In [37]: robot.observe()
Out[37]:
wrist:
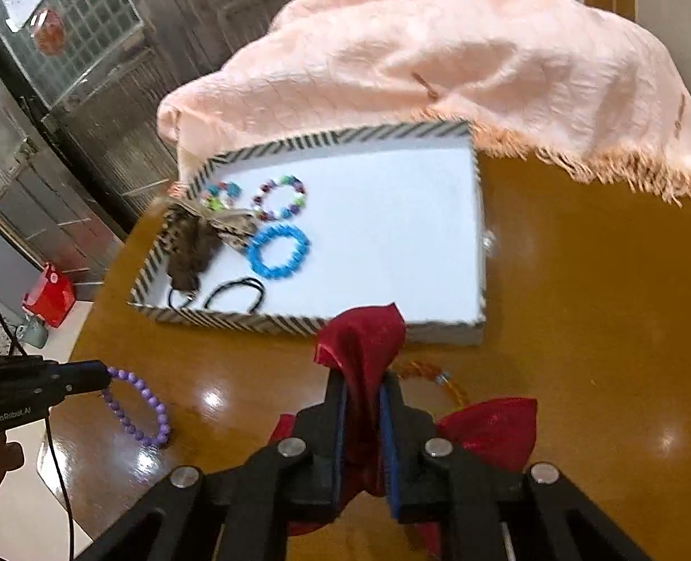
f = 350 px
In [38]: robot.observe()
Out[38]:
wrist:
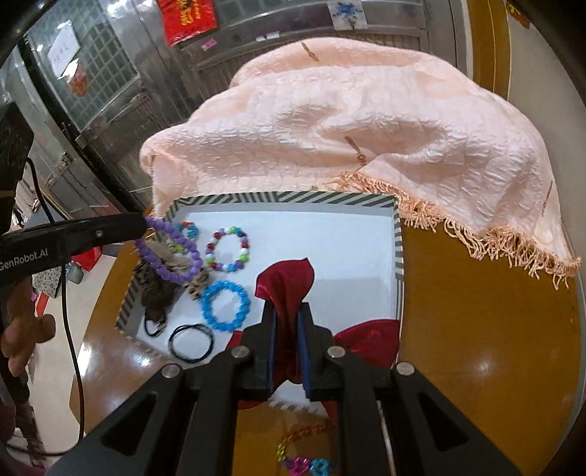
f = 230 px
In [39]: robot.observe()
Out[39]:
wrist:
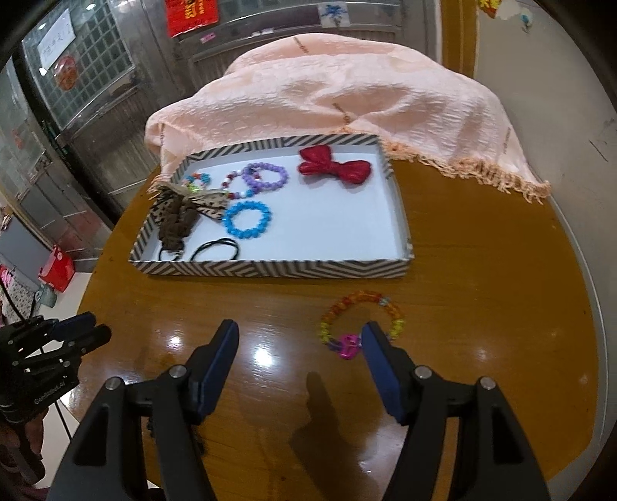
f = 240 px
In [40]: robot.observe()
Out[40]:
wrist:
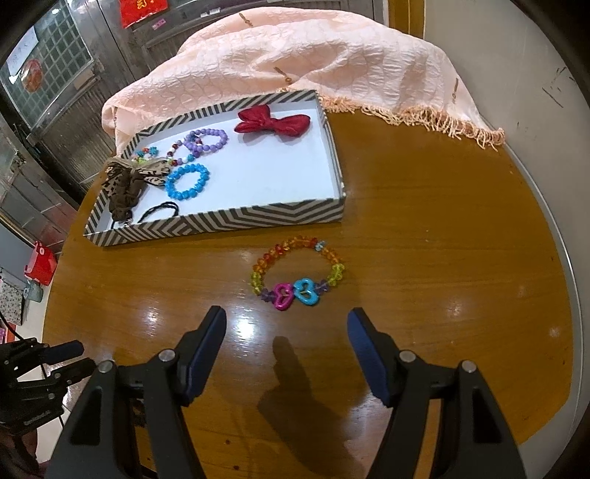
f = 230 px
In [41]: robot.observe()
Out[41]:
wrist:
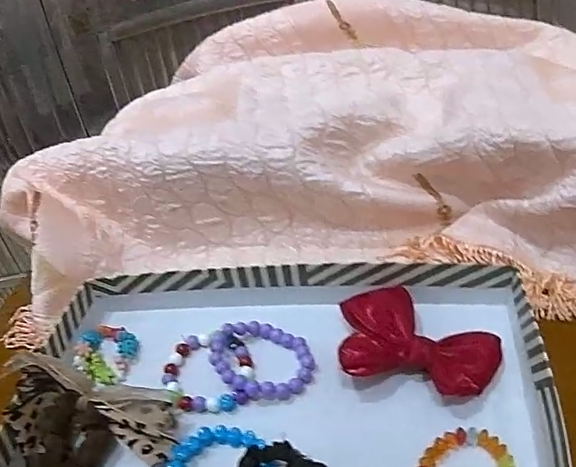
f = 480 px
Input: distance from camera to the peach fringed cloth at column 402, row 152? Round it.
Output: 38 cm.
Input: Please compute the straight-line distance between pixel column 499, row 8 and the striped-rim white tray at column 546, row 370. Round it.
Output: 53 cm.
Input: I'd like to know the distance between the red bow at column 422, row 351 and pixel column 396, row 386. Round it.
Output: 3 cm.
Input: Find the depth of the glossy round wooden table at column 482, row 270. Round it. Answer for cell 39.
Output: 21 cm.
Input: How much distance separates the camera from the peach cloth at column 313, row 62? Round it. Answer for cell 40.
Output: 28 cm.
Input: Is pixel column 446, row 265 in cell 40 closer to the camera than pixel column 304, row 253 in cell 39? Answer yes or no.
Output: Yes.
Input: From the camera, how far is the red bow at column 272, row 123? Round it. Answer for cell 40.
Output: 27 cm.
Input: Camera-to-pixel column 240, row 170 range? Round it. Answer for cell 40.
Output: 26 cm.
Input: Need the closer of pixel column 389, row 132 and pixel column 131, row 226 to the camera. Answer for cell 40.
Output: Pixel column 131, row 226.
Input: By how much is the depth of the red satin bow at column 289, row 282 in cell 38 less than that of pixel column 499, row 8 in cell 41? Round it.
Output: 44 cm.
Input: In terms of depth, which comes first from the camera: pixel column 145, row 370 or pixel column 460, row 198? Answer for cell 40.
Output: Pixel column 145, row 370.
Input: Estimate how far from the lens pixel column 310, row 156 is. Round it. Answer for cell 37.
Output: 39 cm.
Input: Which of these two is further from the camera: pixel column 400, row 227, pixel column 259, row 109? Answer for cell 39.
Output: Pixel column 259, row 109.
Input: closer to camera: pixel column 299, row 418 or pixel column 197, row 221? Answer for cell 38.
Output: Pixel column 299, row 418.
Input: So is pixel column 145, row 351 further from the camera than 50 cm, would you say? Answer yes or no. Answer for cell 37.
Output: No.
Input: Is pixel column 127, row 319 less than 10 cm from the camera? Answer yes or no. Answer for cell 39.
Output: No.
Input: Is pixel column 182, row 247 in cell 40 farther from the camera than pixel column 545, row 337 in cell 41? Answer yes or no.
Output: No.
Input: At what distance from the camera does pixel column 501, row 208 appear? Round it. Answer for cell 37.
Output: 28 cm.
